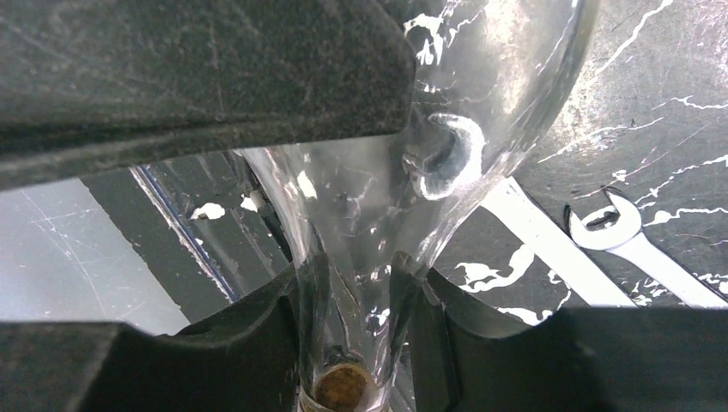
<question>How much distance separates the camera from the spot at pixel [705, 65]? A rough figure will do.</question>
<answer>155 millimeters from the camera.</answer>
<question>How much distance separates the camera from the spot at pixel [652, 124]? A rough figure will do.</question>
<answer>169 millimeters from the camera.</answer>
<question>How much distance separates the camera from the spot at pixel [286, 275]? A rough figure will do.</question>
<answer>112 millimeters from the camera.</answer>
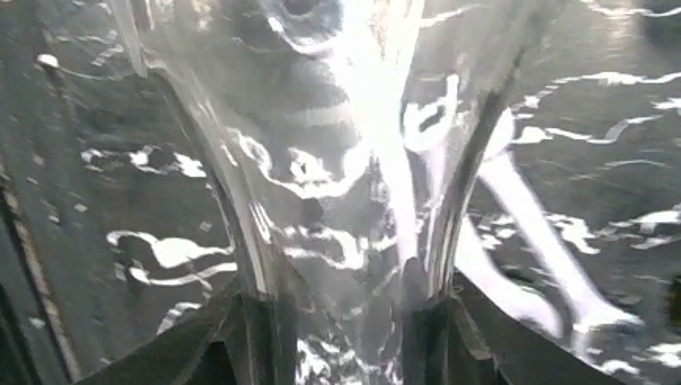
<question>How much distance separates the camera from the spot at pixel [27, 298]? A rough figure will do.</question>
<answer>300 millimeters from the camera.</answer>
<question>How much distance separates the camera from the spot at pixel [399, 277]? A rough figure will do.</question>
<answer>106 millimeters from the camera.</answer>
<question>How much distance separates the camera from the spot at pixel [324, 362]? A rough figure will do.</question>
<answer>109 millimeters from the camera.</answer>
